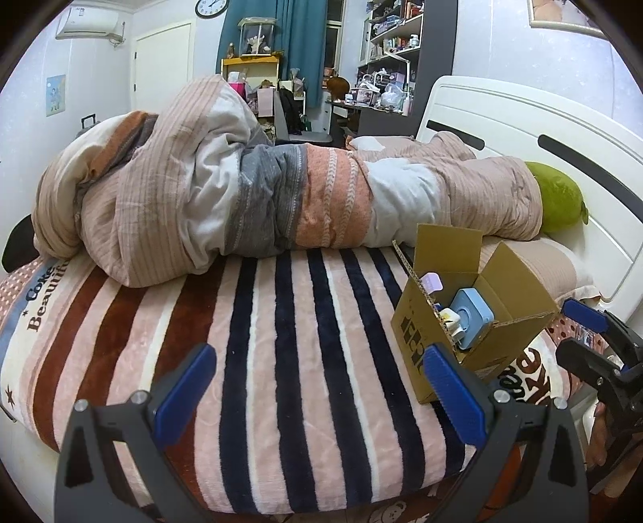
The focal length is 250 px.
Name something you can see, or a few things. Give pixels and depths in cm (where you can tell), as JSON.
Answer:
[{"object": "rolled duvet", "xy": [249, 193], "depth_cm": 35.8}, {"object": "striped blanket", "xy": [261, 342], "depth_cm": 34.6}, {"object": "white headboard", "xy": [523, 121]}, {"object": "open cardboard box", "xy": [510, 318]}, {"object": "green cushion", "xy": [557, 201]}]

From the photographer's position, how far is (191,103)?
0.311m

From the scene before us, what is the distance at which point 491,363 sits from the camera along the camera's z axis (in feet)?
0.749

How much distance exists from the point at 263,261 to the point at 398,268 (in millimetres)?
286

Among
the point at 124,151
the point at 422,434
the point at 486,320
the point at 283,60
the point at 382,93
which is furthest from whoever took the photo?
the point at 283,60

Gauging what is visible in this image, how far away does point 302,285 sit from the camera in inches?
17.73

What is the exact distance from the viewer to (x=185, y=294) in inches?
15.59

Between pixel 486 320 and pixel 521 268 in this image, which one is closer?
pixel 521 268

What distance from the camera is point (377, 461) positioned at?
0.225 m

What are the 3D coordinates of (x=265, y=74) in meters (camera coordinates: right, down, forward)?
(-0.617, -2.187, 2.050)

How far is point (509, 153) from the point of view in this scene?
0.691 meters

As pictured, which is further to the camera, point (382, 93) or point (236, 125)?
point (382, 93)

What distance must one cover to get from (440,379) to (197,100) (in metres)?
0.496

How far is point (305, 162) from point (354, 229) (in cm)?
16.1

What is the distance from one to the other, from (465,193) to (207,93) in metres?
0.552

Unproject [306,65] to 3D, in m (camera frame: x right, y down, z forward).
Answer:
(-0.160, -2.269, 2.022)

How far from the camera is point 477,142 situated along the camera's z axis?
86.0 cm

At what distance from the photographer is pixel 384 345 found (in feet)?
1.182
